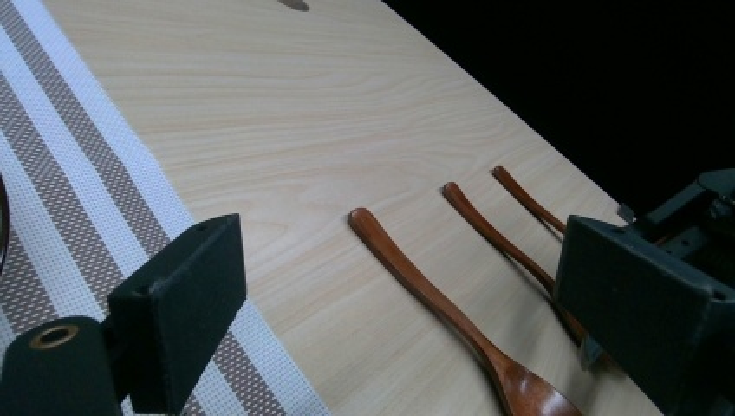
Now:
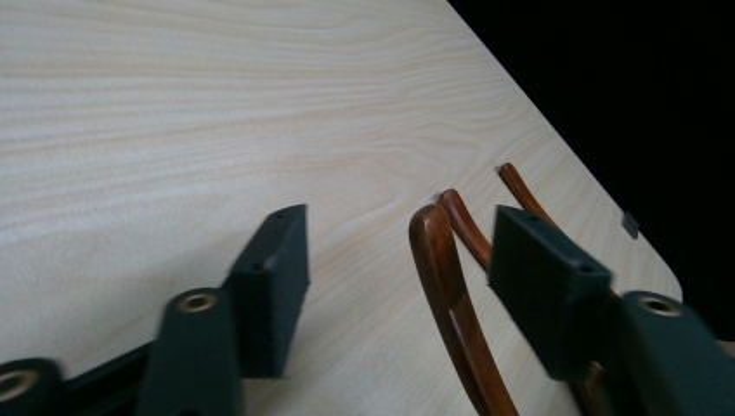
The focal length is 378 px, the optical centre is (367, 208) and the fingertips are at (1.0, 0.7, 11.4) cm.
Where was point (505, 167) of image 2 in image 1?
[497, 169]
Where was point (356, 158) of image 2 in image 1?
[381, 165]
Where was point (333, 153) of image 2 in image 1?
[366, 162]
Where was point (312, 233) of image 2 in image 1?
[358, 206]
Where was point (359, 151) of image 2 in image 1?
[383, 161]
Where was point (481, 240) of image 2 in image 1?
[476, 213]
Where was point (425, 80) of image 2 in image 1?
[428, 113]
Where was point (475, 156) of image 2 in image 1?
[472, 163]
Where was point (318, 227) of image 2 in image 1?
[361, 204]
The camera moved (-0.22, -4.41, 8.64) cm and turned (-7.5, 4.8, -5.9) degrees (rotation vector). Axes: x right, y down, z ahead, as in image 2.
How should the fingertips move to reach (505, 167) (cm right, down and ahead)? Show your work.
Same point in image 1: (497, 169)
Lens distortion: small
Corrected for the turn = (497, 169) rotated by (7.5, -4.8, 5.9) degrees = (471, 132)
Disparity in y = 132 - 167 = -35 px
Pixels from centre = 132 - 208 = -76 px
Depth = (focal length * move down - pixels from centre * move ahead) / disparity = (378 * (-4.41) - (-76) * 8.64) / (-35) = (-1666.98 - (-656.64)) / (-35) = -1010.34 / (-35) = 28.9 cm
Right of the camera = (x - centre x) * depth / focal length = (505 - 367) * 28.9 / 378 = 10.6 cm
Down from the camera = (y - centre y) * depth / focal length = (167 - 208) * 28.9 / 378 = -3.1 cm
Offset = (right, down, depth) - fingertips = (10.6, -3.1, 28.9) - (1.0, 0.7, 11.4) = (9.6, -3.8, 17.5) cm
If I closed now, would that point be between the fingertips? no
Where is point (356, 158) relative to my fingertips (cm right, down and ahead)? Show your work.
Same point in image 1: (381, 165)
Lens distortion: small
Corrected for the turn = (381, 165) rotated by (7.5, -4.8, 5.9) degrees = (356, 114)
Disparity in y = 114 - 158 = -44 px
Pixels from centre = 114 - 208 = -94 px
Depth = (focal length * move down - pixels from centre * move ahead) / disparity = (378 * (-4.41) - (-94) * 8.64) / (-44) = (-1666.98 - (-812.16)) / (-44) = -854.82 / (-44) = 19.4 cm
Right of the camera = (x - centre x) * depth / focal length = (356 - 367) * 19.4 / 378 = -0.6 cm
Down from the camera = (y - centre y) * depth / focal length = (158 - 208) * 19.4 / 378 = -2.6 cm
Offset = (right, down, depth) - fingertips = (-0.6, -2.6, 19.4) - (1.0, 0.7, 11.4) = (-1.6, -3.3, 8.0) cm
If I closed now, would that point be between the fingertips? no
